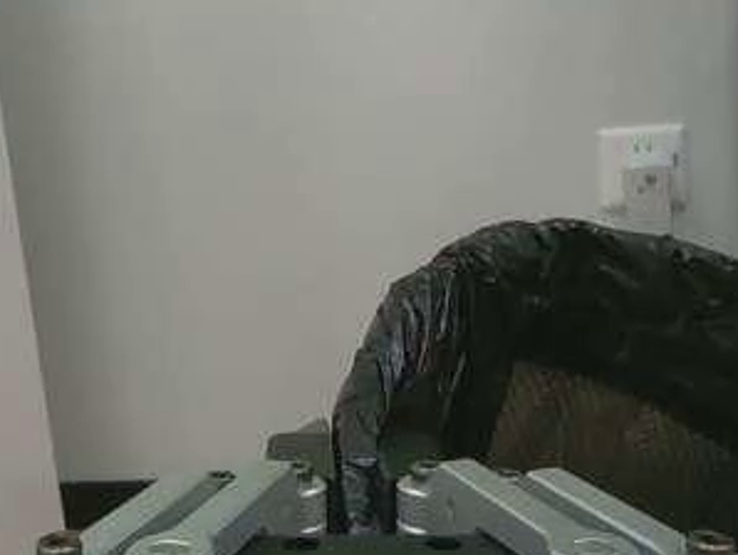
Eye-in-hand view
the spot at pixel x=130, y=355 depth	1117 millimeters.
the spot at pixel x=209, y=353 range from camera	1110 millimeters.
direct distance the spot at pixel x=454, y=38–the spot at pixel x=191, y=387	490 millimeters.
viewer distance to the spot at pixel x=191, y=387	1123 millimeters.
